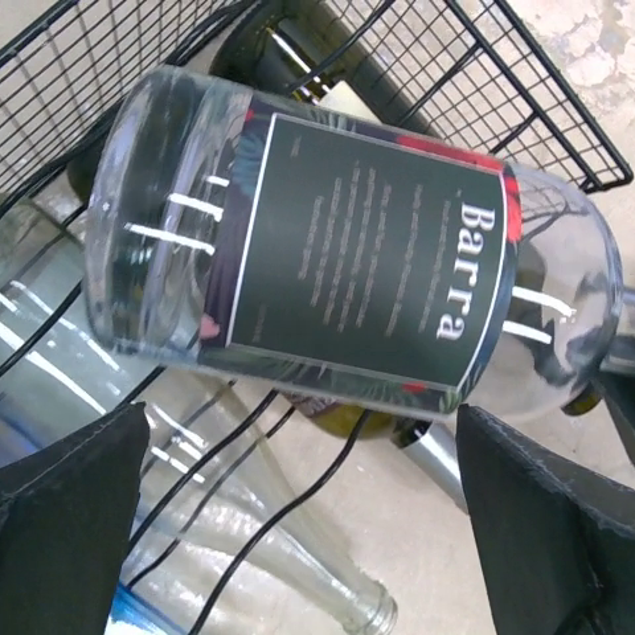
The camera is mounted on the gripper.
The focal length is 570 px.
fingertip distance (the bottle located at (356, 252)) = 2 inches
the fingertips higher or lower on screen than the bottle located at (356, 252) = lower
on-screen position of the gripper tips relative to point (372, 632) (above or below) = above
